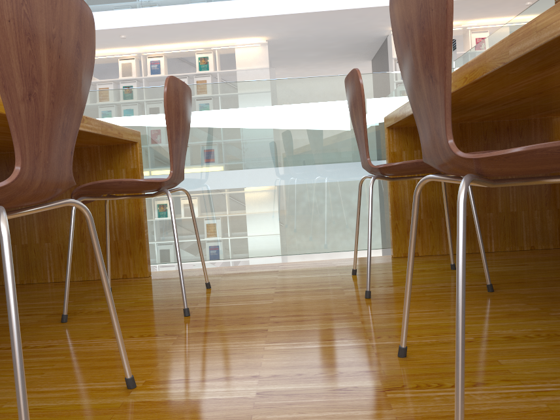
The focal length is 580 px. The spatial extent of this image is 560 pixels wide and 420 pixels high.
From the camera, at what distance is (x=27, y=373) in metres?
1.21

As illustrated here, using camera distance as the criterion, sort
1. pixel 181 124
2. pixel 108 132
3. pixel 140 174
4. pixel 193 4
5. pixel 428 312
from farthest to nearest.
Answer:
pixel 193 4
pixel 140 174
pixel 108 132
pixel 181 124
pixel 428 312

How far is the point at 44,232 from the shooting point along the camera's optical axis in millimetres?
2382

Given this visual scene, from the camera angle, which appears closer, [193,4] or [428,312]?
[428,312]

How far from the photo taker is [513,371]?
1066 mm

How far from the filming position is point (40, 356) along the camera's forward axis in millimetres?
1327

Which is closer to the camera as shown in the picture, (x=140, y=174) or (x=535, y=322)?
(x=535, y=322)

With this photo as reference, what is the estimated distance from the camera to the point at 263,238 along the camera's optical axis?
2.53 meters

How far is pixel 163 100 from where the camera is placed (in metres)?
2.47

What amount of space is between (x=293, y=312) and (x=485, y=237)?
4.00 ft

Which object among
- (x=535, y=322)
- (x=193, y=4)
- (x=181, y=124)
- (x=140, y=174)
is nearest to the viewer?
(x=535, y=322)

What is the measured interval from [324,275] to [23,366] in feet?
5.07

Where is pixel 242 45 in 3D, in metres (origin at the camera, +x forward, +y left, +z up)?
(8.11, 0.53, 2.31)

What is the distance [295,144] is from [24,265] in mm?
1252

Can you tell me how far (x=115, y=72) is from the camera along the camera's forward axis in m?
10.5

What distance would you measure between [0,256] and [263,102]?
1.28m

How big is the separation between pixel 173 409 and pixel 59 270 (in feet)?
5.25

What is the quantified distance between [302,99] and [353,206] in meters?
0.51

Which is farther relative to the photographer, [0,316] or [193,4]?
[193,4]

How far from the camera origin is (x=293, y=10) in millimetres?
7011

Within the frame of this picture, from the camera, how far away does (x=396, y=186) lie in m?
2.49

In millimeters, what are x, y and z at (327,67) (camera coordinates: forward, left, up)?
(10756, -869, 2638)

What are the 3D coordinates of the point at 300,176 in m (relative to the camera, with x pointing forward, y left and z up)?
(2.52, -0.09, 0.15)
